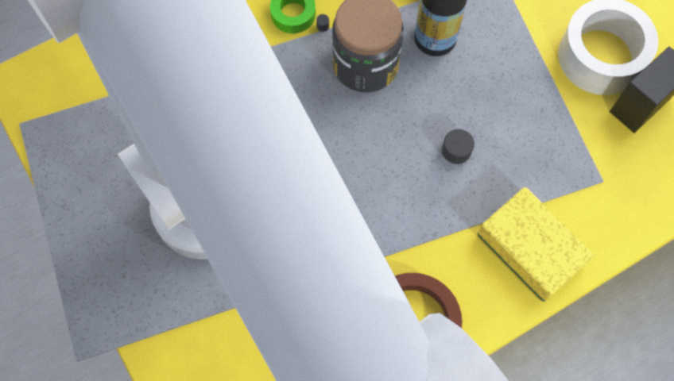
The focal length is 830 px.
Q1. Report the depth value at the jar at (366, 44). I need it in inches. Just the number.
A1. 36.1

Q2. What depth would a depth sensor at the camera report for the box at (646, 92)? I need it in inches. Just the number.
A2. 36.5

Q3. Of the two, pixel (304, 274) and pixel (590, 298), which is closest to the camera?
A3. pixel (304, 274)

